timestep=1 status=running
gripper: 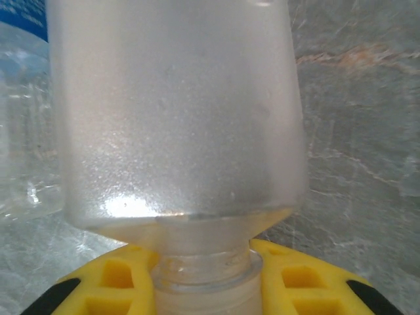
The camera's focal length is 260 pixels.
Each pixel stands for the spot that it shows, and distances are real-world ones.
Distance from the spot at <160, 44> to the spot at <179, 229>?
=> 46 millimeters.
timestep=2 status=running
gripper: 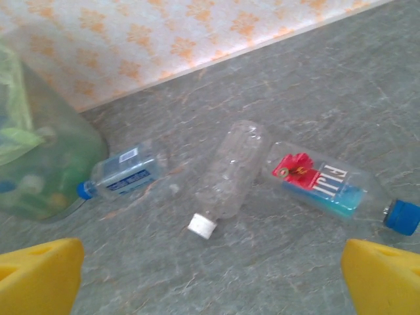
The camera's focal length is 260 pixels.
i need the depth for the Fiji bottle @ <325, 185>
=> 268 millimeters.
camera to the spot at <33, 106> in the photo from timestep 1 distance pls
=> 140 millimeters.
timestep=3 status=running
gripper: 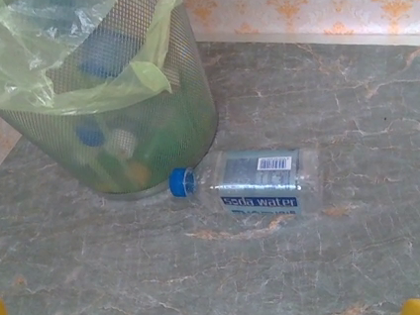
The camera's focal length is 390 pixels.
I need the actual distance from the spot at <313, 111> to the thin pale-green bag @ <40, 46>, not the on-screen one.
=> 325 millimeters.
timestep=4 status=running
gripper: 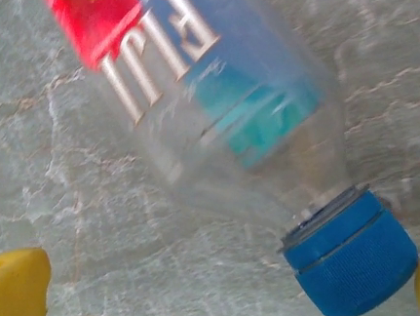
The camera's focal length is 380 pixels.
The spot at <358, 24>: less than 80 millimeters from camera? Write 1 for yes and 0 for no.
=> 0
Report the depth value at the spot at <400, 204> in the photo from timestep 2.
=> 241 millimeters.
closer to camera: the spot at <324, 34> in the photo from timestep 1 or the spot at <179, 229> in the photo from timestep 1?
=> The spot at <179, 229> in the photo from timestep 1.
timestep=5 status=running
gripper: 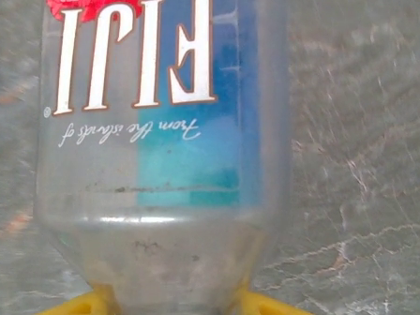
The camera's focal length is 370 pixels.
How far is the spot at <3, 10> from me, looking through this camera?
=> 299 millimeters.
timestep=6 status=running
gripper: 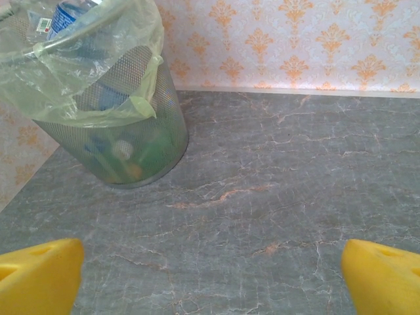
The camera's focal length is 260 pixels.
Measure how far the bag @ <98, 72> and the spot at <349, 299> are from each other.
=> 388 millimeters.
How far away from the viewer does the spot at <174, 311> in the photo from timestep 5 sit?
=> 68 millimeters.
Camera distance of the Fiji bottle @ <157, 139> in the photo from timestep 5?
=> 65 millimeters.
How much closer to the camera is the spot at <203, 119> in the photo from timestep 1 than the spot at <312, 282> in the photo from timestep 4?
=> 30 millimeters.
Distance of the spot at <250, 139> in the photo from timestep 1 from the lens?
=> 67 millimeters.
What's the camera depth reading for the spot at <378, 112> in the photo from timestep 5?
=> 209 millimeters.
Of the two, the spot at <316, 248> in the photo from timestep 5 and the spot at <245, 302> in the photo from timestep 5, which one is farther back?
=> The spot at <316, 248> in the photo from timestep 5.
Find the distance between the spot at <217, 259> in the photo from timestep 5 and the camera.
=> 66 millimeters.
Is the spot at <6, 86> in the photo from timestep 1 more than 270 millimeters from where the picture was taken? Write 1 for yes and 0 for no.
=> 0
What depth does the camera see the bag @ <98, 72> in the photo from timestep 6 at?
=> 281 millimeters.
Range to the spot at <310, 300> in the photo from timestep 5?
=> 182 millimeters.
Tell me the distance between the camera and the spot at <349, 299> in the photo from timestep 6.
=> 299 millimeters.
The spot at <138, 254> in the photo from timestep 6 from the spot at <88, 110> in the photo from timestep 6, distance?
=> 228 millimeters.
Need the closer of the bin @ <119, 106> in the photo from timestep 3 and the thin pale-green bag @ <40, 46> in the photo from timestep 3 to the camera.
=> The thin pale-green bag.
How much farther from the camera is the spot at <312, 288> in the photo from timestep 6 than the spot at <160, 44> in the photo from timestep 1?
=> 251 millimeters.
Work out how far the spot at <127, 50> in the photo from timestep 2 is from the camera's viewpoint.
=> 571 millimeters.
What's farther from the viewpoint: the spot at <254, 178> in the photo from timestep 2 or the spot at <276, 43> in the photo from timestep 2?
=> The spot at <276, 43> in the photo from timestep 2.
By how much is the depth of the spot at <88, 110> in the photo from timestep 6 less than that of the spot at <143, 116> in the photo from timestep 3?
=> 57 millimeters.
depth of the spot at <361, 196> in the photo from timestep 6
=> 375 millimeters.
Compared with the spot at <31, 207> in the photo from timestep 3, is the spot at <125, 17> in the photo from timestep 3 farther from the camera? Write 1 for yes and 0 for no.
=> 0
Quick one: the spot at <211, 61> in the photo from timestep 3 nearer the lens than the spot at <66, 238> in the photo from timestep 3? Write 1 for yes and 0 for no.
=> 0
